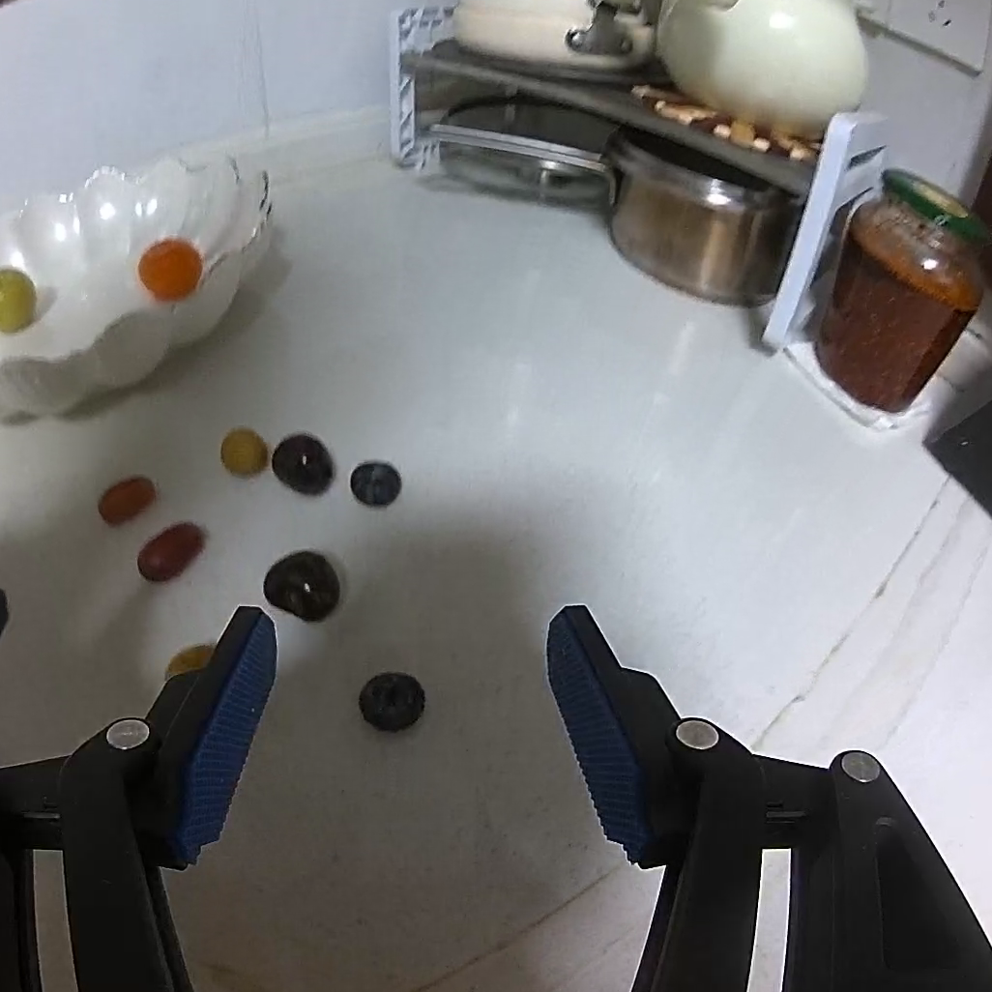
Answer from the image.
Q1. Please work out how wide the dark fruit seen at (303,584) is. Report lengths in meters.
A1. 0.028

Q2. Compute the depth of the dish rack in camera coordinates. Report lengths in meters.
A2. 0.242

